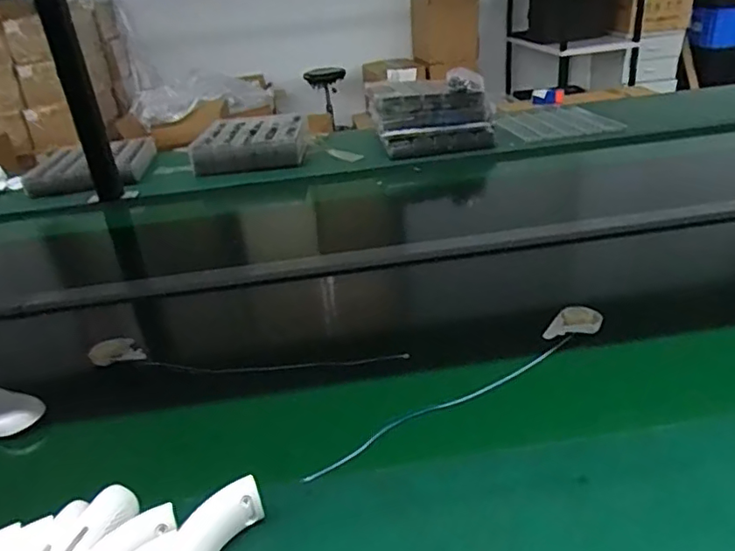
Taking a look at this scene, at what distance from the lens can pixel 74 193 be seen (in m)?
1.353

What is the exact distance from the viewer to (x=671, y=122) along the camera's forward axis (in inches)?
81.69

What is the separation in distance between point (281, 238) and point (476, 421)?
1081mm

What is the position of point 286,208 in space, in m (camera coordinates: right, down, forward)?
(-0.203, -0.168, 1.445)

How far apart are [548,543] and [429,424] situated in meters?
0.150

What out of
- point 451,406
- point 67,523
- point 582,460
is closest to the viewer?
point 67,523

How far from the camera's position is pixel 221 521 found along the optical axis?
418mm

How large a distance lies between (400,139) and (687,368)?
0.879m

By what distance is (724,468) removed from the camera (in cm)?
45.0

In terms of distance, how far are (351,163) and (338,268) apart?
529 mm

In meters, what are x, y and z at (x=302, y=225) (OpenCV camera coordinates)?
(-0.171, -0.132, 1.513)

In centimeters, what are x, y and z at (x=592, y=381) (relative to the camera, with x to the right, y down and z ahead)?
(22.5, 10.6, 57.4)

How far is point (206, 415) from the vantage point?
61.0 cm

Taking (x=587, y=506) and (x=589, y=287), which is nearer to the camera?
(x=587, y=506)

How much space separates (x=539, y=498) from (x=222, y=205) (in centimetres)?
109.6

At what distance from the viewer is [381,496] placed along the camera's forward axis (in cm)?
46.4

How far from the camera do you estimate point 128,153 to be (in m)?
1.405

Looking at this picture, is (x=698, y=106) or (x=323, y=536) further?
(x=698, y=106)

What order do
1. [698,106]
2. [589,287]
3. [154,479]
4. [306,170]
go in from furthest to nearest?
[589,287] > [698,106] > [306,170] > [154,479]

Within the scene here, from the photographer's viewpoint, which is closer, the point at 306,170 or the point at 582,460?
the point at 582,460

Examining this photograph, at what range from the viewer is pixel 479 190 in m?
1.421

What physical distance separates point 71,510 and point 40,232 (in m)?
1.165

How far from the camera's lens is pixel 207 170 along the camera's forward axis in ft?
4.377
